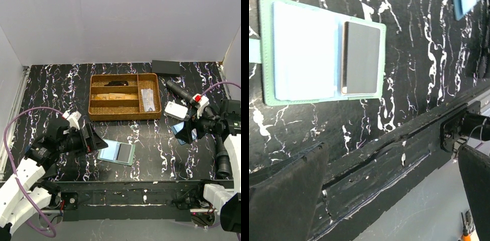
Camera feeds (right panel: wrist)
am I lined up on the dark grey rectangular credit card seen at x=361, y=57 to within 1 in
no

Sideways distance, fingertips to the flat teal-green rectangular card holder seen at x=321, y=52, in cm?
8.1 cm left, approximately.

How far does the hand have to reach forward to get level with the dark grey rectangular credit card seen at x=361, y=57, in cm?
16.1 cm.

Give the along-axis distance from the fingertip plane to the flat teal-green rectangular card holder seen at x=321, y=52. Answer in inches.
5.3 in or so.

